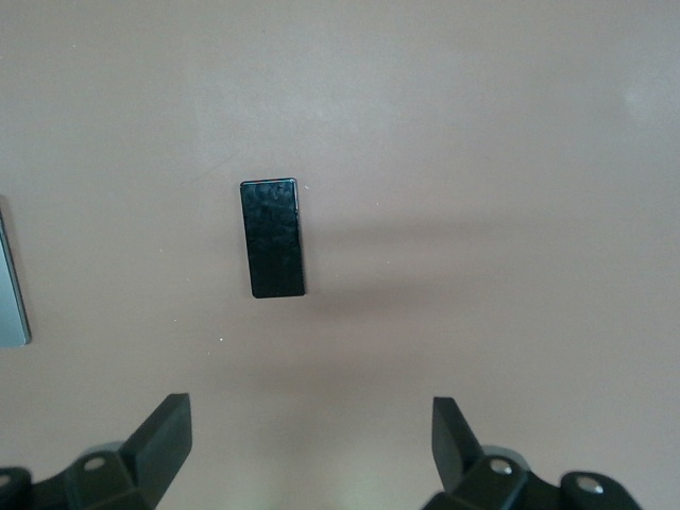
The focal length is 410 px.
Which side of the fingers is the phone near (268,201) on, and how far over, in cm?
8.3 cm to the left
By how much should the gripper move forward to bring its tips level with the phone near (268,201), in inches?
about 15.3 in
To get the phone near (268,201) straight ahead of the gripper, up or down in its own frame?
up
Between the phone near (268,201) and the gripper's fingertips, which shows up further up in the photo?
the phone near (268,201)
